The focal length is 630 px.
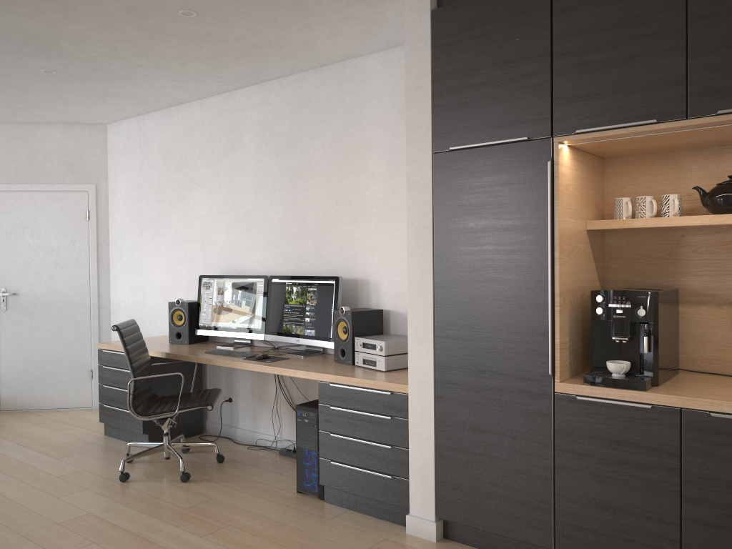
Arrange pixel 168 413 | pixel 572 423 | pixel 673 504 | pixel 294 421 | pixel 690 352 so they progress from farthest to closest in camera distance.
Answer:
pixel 294 421 > pixel 168 413 > pixel 690 352 > pixel 572 423 > pixel 673 504

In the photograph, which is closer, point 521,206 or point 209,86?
point 521,206

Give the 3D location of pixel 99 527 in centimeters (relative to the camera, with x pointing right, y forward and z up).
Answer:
(-139, 331, -132)

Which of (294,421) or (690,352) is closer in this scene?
(690,352)

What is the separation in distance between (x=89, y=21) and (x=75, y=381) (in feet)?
12.2

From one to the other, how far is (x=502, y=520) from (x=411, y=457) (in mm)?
532

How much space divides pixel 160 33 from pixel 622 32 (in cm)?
251

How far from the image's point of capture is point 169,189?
5.41m

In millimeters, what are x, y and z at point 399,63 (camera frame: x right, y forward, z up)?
(209, 3905, 1301)

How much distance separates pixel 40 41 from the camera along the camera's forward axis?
3.74 meters

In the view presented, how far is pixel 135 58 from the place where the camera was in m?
4.09

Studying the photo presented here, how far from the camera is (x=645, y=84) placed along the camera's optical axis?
2.47 m

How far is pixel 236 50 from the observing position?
12.9 ft

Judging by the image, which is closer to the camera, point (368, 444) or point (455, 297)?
point (455, 297)

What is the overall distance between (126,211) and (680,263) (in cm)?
469

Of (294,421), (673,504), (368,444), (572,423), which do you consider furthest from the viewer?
(294,421)

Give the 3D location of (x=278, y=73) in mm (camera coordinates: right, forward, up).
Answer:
(-612, 4433, 1407)

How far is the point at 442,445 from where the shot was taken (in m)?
3.08

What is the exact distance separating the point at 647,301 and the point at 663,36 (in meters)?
1.03

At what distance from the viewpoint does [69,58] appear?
406cm

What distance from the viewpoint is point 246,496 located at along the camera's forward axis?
3736 millimetres

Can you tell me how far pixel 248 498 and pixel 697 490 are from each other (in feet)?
7.84

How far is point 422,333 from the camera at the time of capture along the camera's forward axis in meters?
3.13
